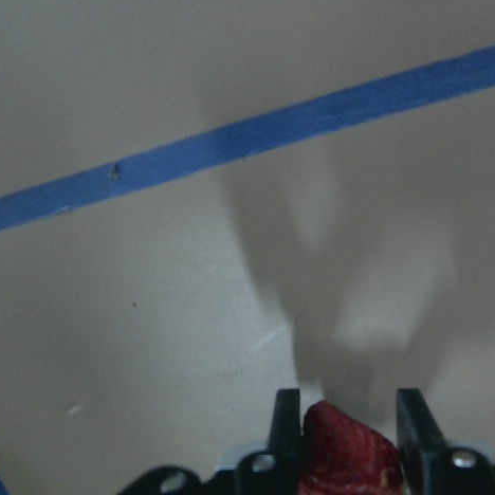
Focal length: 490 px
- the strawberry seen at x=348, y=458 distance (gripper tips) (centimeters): 2.0
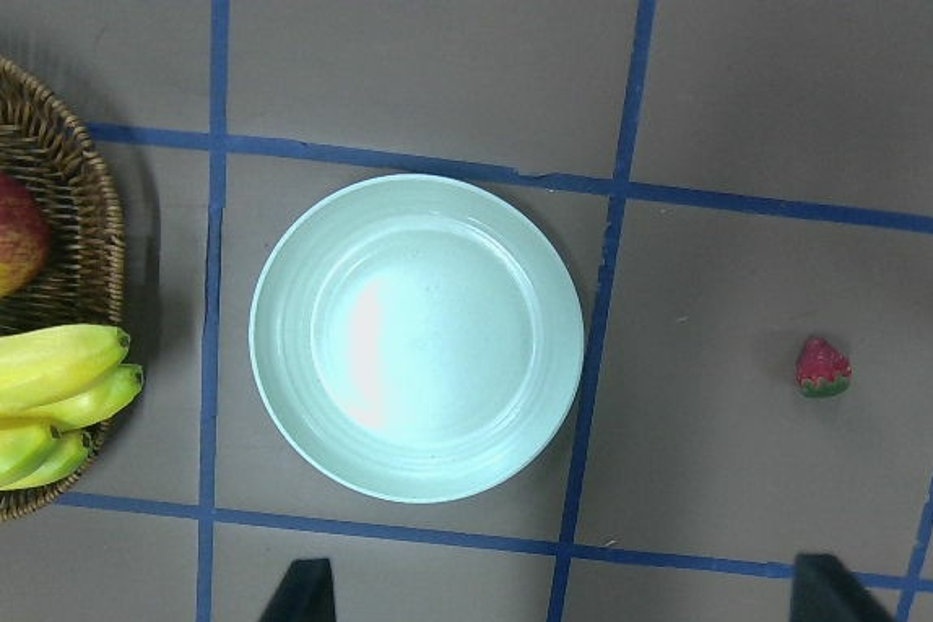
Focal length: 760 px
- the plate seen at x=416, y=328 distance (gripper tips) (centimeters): 31.9
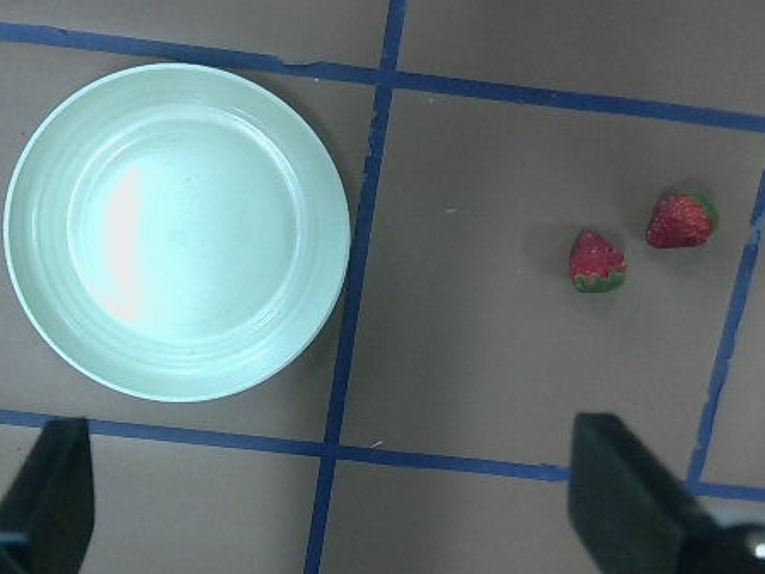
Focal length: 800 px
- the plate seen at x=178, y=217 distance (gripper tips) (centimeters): 32.1
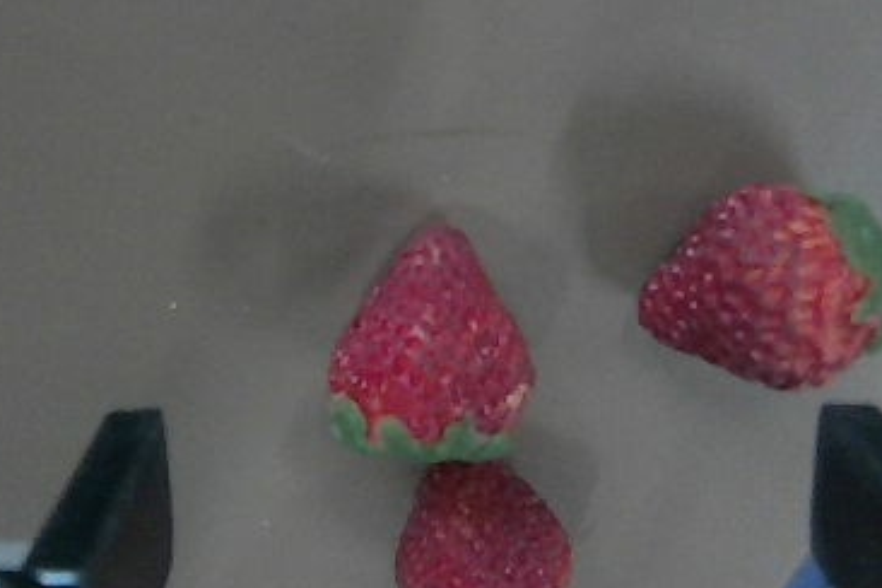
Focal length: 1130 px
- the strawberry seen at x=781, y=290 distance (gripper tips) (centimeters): 4.9
